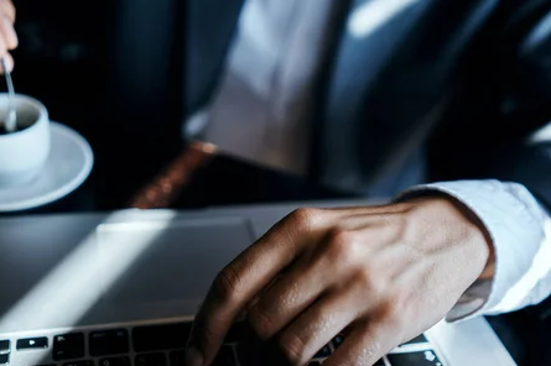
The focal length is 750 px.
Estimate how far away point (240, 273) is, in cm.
37.3
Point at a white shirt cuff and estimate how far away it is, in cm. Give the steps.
Pixel: (513, 246)
Endpoints: (479, 179), (536, 302)
Size in pixels = sqrt((536 - 479)^2 + (302 - 179)^2) = 136 px
True size: about 8.1 cm
Distance from the camera = focal length * true size / size in pixels = 750 * 8.1 / 136 = 44.7 cm
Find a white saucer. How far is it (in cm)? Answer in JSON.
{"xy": [3, 199], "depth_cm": 47.3}
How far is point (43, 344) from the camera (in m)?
0.386
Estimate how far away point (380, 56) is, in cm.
66.6
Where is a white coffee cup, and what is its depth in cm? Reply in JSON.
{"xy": [0, 146], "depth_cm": 45.0}
